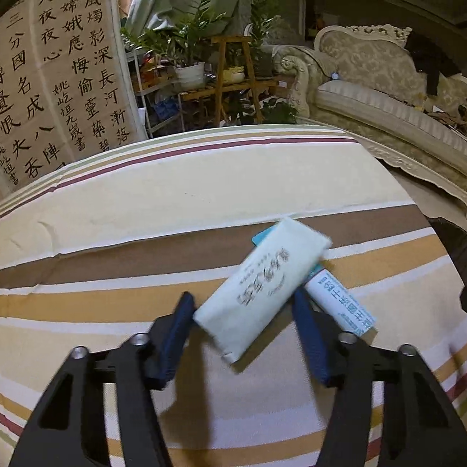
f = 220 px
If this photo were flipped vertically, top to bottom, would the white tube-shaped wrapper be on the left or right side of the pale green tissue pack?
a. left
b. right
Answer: b
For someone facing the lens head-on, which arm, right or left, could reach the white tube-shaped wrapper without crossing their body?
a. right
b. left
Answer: b
